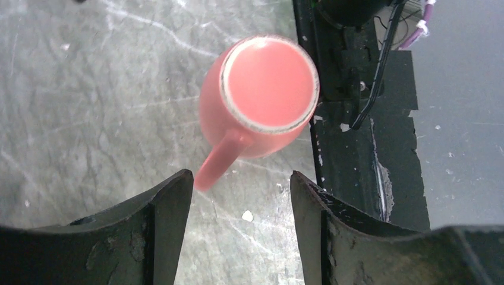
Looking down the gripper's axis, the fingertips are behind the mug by 3.4 cm.
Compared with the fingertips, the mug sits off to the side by 1.1 cm right.
